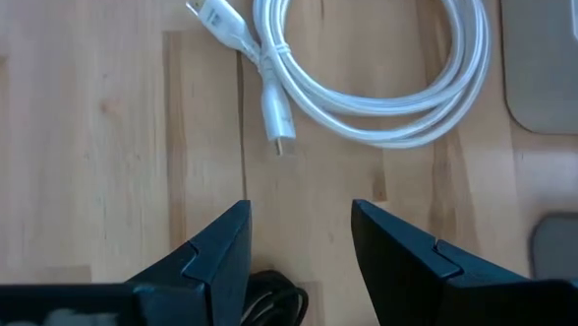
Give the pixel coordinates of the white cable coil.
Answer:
[368, 76]

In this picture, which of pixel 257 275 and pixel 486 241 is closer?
pixel 257 275

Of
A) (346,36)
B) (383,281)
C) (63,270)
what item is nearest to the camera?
(383,281)

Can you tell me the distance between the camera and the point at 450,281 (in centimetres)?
6.2

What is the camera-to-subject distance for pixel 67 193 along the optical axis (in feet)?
0.574

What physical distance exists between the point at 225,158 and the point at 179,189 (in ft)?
0.106

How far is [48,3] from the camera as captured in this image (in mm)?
182

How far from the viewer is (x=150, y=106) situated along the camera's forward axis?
0.607 feet

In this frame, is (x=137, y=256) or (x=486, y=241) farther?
(x=486, y=241)

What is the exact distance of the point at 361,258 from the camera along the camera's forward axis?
0.344ft

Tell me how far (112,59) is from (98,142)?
1.96 inches

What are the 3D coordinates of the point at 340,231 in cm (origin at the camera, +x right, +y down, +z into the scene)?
(3.1, 4.1, 19.4)

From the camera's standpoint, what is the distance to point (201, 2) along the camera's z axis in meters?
0.189

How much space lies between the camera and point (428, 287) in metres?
0.068

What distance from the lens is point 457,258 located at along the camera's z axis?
70 mm

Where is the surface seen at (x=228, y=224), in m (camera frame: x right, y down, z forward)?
(-0.016, 0.016, 0.085)

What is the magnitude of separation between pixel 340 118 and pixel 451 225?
0.097 m

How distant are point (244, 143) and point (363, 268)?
0.363ft
